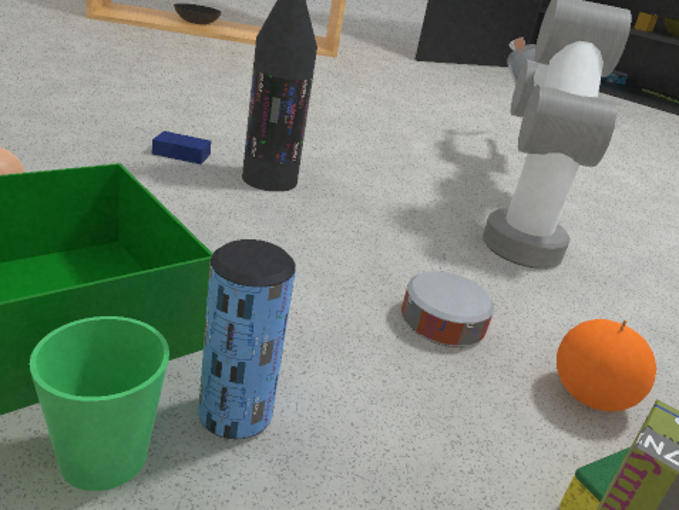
**Question:** Let me know the depth of the cup @ (101, 425). Give it in cm. No need to be exact. Reply in plain English.
**Answer:** From the viewpoint of this photo, the cup @ (101, 425) is 33 centimetres away.

**Question:** Let me know the depth of the bottle @ (282, 80). Give it in cm. No need to be exact. Reply in plain English.
**Answer:** From the viewpoint of this photo, the bottle @ (282, 80) is 72 centimetres away.

**Question:** Let me know the depth of the can @ (447, 309). Give it in cm. No need to be exact. Reply in plain English.
**Answer:** From the viewpoint of this photo, the can @ (447, 309) is 54 centimetres away.

**Question:** Let me know the depth of the spot at (161, 148). Give it in cm. No need to be exact. Reply in plain English.
**Answer:** From the viewpoint of this photo, the spot at (161, 148) is 82 centimetres away.

**Question:** Let me know the depth of the spot at (645, 475). Give it in cm. No need to be exact. Reply in plain English.
**Answer:** From the viewpoint of this photo, the spot at (645, 475) is 21 centimetres away.

**Question:** Let me know the depth of the spot at (574, 190). Give it in cm. No need to be exact. Reply in plain English.
**Answer:** From the viewpoint of this photo, the spot at (574, 190) is 100 centimetres away.

**Question:** Is the spot at (194, 345) in excess of 40 centimetres from the lens?
**Answer:** yes

**Question:** Which is closer to the camera if you compare the spot at (555, 0) and the spot at (580, 183)? Reply in plain English.
**Answer:** Comparing the spot at (555, 0) with the spot at (580, 183), the nearer to the camera is the spot at (555, 0).

